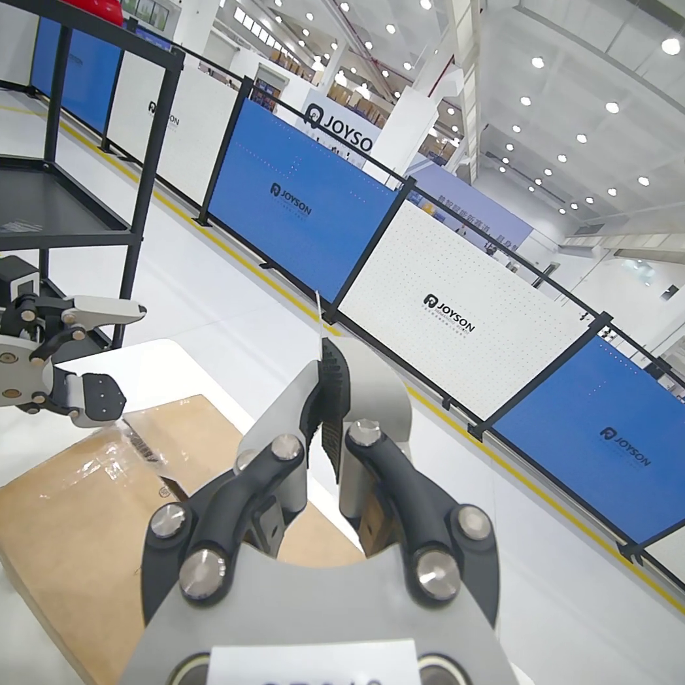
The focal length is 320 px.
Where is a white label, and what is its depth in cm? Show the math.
Position in the image: (353, 665)
Edges: (209, 665), (417, 665)
Apparent size = 417 - 209 = 208 px
Actual size ~ 3.3 cm
Distance = focal length * actual size / apparent size = 320 * 3.3 / 208 = 5.1 cm
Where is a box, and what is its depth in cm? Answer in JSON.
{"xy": [66, 528], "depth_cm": 24.6}
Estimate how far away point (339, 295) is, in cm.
236.4
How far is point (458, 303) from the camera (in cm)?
215.8
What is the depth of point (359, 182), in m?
2.039
